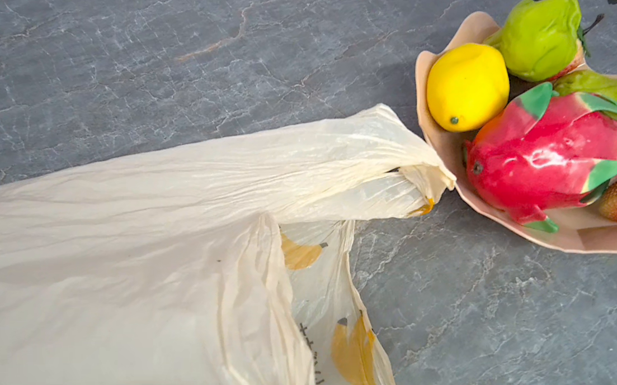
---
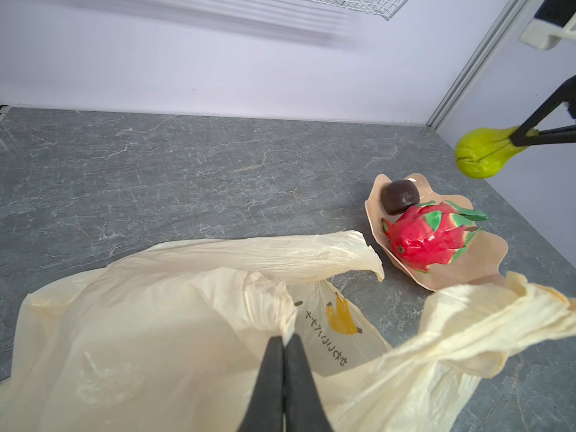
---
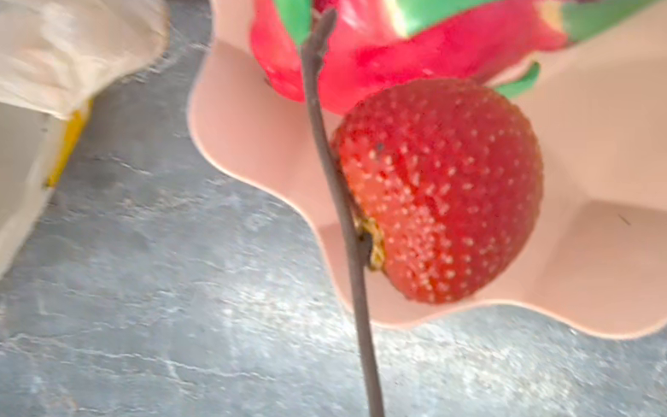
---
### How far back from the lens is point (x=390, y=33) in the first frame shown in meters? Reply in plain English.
Roughly 0.481 meters.

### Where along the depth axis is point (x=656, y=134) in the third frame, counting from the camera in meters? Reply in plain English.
It's about 0.218 meters away.

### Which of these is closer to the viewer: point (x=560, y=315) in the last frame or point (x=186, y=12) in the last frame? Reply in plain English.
Point (x=560, y=315) in the last frame.

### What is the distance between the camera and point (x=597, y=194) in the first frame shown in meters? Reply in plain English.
About 0.323 meters from the camera.

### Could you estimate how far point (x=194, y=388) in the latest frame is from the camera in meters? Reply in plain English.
Close to 0.350 meters.

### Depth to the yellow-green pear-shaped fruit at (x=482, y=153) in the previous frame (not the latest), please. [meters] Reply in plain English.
Around 0.344 meters.

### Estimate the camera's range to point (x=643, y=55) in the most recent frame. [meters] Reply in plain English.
Approximately 0.225 meters.

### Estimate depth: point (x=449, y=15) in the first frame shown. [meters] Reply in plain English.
About 0.514 meters from the camera.

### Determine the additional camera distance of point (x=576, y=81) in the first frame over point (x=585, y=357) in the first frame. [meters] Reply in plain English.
It's 0.058 meters farther away.

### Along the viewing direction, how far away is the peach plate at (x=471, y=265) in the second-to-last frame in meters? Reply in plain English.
0.435 meters, roughly.

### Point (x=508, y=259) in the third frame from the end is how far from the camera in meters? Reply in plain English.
Point (x=508, y=259) in the third frame from the end sits about 0.353 meters away.

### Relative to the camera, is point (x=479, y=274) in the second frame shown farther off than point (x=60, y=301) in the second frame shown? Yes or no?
yes

